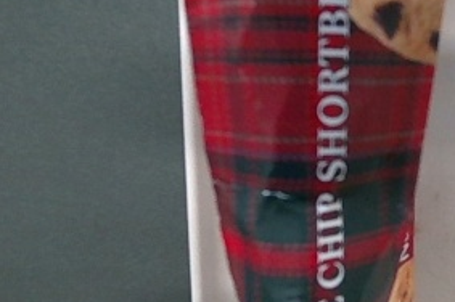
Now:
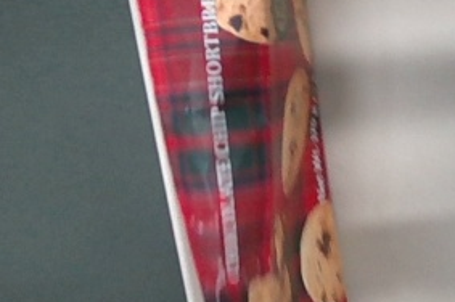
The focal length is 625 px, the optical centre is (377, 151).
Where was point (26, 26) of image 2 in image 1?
out of view
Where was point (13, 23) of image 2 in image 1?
out of view
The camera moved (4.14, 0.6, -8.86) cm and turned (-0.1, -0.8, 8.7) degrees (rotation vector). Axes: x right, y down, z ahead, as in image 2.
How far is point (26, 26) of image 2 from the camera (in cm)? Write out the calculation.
Match in image 1: out of view, so can't triangulate
Depth by eye: about 27.6 cm
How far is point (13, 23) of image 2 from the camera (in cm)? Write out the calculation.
Match in image 1: out of view, so can't triangulate
Depth by eye: about 27.6 cm
